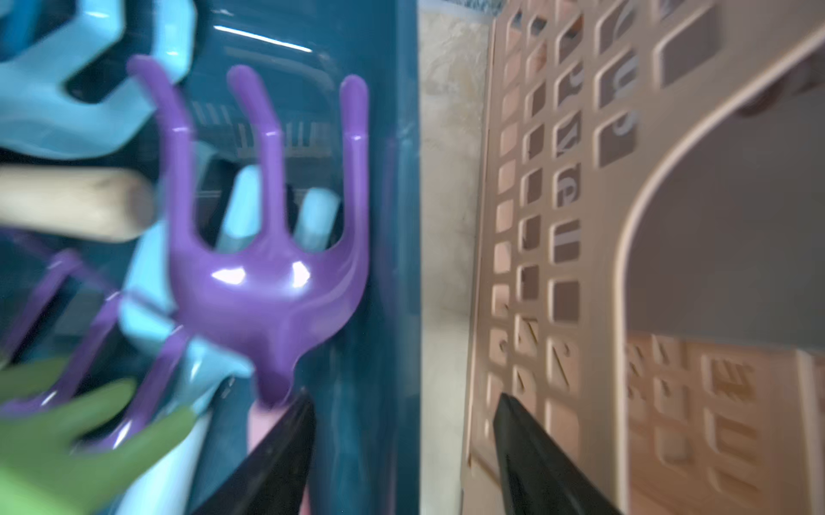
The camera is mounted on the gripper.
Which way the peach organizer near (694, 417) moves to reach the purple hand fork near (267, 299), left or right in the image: left.
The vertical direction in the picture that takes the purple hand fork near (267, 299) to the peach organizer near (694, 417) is down.
